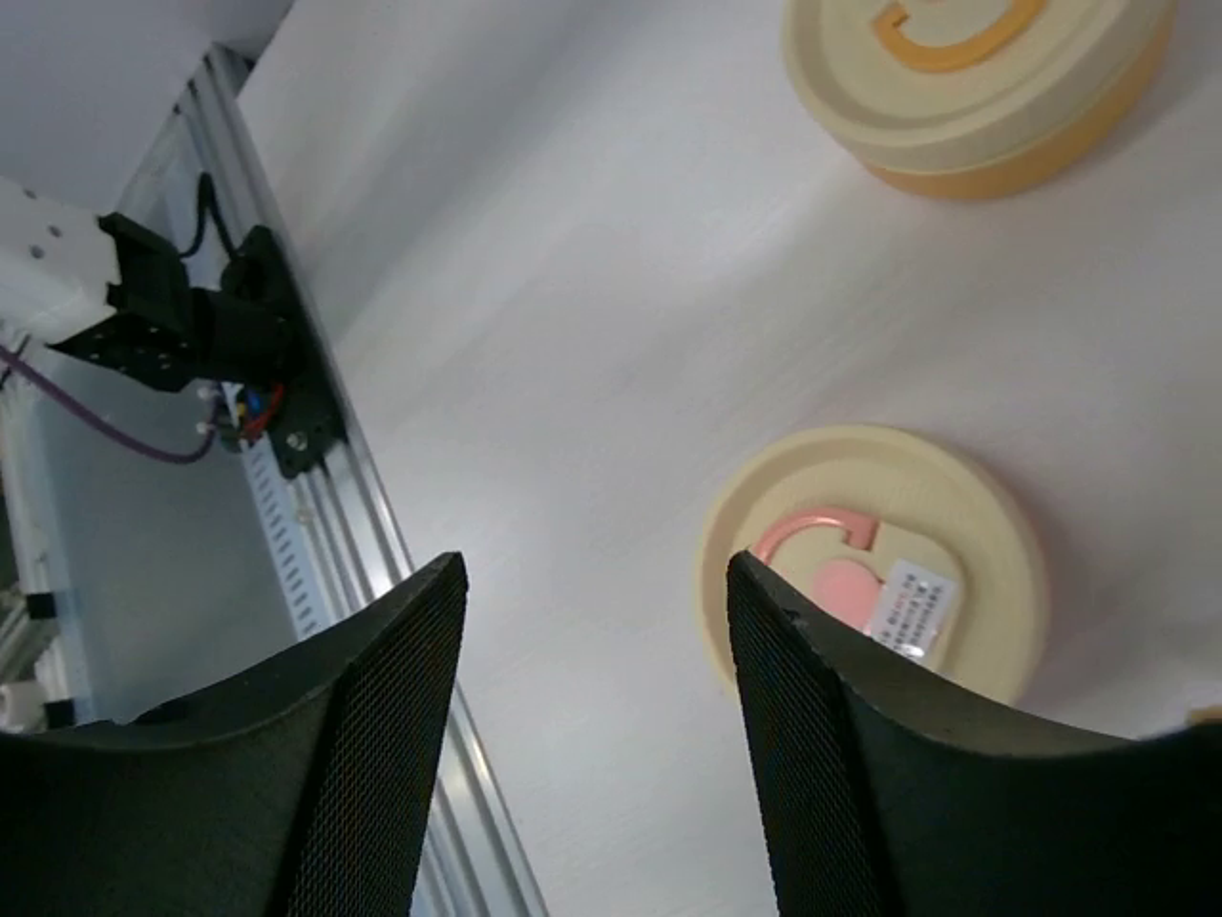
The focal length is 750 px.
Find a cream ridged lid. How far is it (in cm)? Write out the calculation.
Location: (923, 85)
Edge pixels: (797, 86), (1108, 86)
Apparent size = 1108 − 797 = 311 px
Actual size ≈ 9.6 cm
Depth = focal length × actual size ÷ apparent size = 750 × 9.6 ÷ 311 = 23.2 cm
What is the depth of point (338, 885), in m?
0.078
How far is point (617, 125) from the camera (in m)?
0.388
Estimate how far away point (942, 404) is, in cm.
29.1
